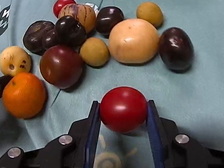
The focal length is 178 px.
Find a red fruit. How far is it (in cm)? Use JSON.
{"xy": [123, 113], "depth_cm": 10.4}
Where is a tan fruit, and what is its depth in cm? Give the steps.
Pixel: (133, 41)
Opposite edges: (133, 18), (133, 64)
Apparent size = 64 − 18 = 46 px
Real size ≈ 4.0 cm
Distance = focal length × real size ÷ apparent size = 178 × 4.0 ÷ 46 = 15.5 cm
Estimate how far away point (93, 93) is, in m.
0.154
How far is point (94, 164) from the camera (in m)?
0.120
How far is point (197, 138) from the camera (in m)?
0.115
